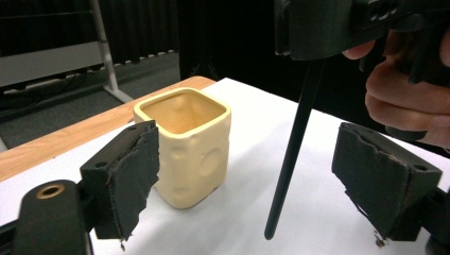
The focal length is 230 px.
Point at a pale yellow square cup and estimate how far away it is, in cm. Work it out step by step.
Pixel: (191, 116)
Edge pixels: (174, 89), (207, 194)
Span in pixels = sqrt((207 - 174)^2 + (194 - 89)^2) = 110 px
Actual span ≈ 13.0 cm
Depth = focal length * actual span / span in pixels = 230 * 13.0 / 110 = 27.2 cm
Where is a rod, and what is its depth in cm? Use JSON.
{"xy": [316, 65], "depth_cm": 8.8}
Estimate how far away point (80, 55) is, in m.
1.47
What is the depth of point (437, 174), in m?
0.06
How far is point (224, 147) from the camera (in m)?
0.25
